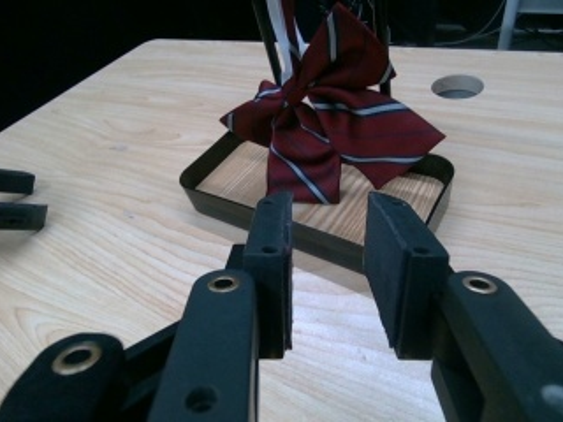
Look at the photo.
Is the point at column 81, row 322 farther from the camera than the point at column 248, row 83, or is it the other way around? the point at column 248, row 83
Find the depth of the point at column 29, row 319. ~284 millimeters
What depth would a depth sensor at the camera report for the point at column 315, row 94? ~247 millimeters
